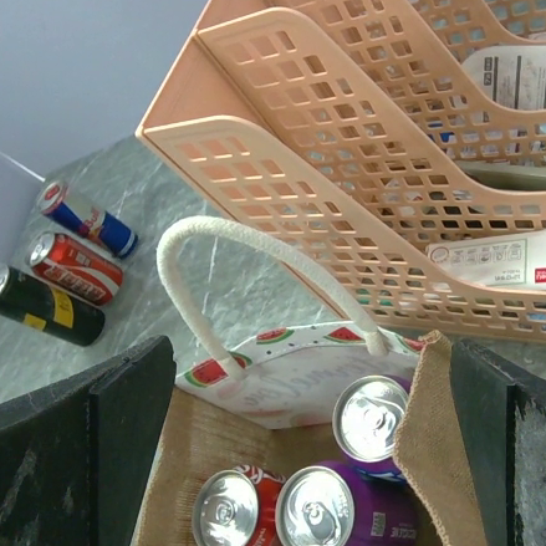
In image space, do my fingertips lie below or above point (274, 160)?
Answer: In the image, the fingertips are below point (274, 160).
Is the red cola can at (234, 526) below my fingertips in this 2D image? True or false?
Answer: True.
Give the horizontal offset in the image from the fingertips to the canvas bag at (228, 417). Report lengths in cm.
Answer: 8.0 cm to the left, roughly.
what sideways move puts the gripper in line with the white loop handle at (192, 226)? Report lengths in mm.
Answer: Around 67 mm to the left.
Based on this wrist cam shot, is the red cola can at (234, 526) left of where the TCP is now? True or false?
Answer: True.
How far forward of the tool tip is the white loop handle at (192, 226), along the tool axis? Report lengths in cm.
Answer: Something like 9.7 cm.
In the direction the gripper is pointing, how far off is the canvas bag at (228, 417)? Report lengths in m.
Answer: Around 0.088 m forward.
